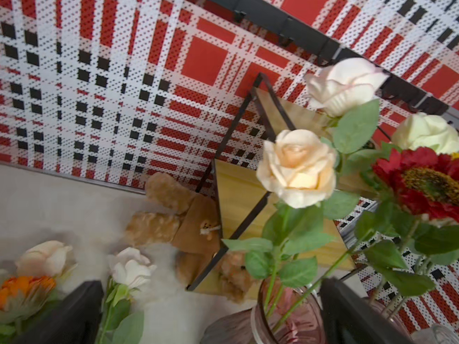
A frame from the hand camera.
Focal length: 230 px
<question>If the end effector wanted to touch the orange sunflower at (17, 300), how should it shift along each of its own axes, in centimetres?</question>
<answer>Left: 24.5 centimetres / down: 19.6 centimetres / forward: 12.8 centimetres.</answer>
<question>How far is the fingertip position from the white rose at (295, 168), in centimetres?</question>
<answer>12.5 centimetres.</answer>
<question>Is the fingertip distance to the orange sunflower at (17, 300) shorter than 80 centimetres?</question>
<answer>Yes.</answer>
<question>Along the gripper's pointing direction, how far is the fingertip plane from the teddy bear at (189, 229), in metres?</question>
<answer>0.302 metres.</answer>
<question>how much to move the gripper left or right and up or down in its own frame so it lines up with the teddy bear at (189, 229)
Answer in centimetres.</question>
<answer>Left: 4.2 centimetres / down: 24.4 centimetres.</answer>
